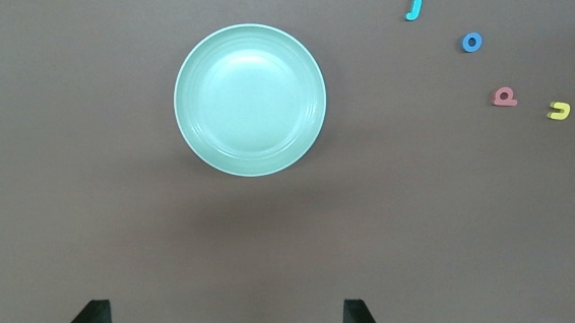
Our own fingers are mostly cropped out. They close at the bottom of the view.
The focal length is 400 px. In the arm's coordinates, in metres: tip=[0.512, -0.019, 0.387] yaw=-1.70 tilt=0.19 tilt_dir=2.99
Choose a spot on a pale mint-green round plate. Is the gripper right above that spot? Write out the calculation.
Pale mint-green round plate: pixel (251, 95)
Going straight down, the gripper lands at: (246, 125)
Offset right in the picture ≈ 0.008 m
Offset up in the picture ≈ 0.039 m
Picture right, in the arm's axes = (cos(yaw), sin(yaw)) = (cos(-1.70), sin(-1.70)) = (-0.129, -0.992)
Picture up, in the arm's axes = (-sin(yaw), cos(yaw)) = (0.992, -0.129)
Move = offset right × picture right + offset up × picture up = 0.008 × (-0.129, -0.992) + 0.039 × (0.992, -0.129) = (0.038, -0.013) m
Target = tip + move = (0.512, -0.019) + (0.038, -0.013) = (0.550, -0.032) m
Distance to move = √(0.038² + (-0.013)²) = 0.040 m
Lined up (within 0.02 m)? 0.040 ≥ 0.02, so no
